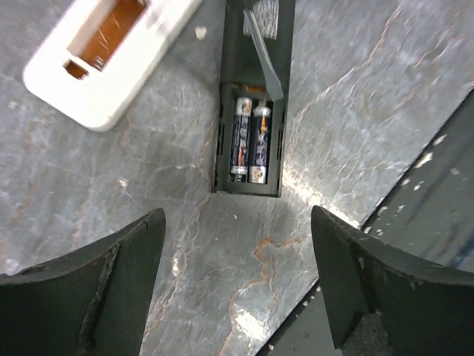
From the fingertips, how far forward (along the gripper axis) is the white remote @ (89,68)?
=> Around 2.1 inches
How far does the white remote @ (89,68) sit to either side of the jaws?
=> Left 2.8 inches
